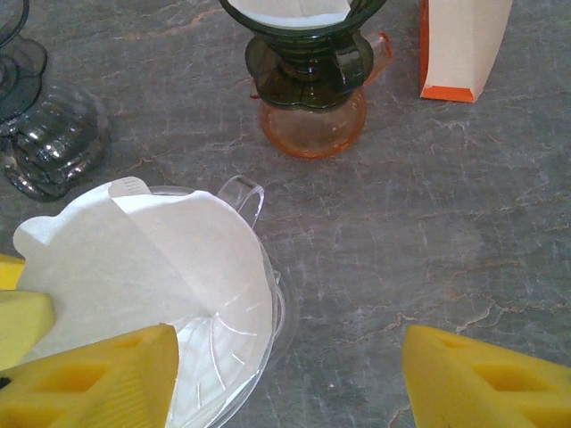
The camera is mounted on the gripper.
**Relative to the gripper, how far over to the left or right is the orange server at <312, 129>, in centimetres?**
right by 2.2 centimetres

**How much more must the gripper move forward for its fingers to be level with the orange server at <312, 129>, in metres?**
0.270 metres

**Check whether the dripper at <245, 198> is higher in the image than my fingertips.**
yes

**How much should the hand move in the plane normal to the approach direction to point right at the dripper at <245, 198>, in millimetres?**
left by 42 millimetres, then down by 63 millimetres

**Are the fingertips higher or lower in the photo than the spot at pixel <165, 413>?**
higher

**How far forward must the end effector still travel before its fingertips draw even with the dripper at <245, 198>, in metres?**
0.238 metres

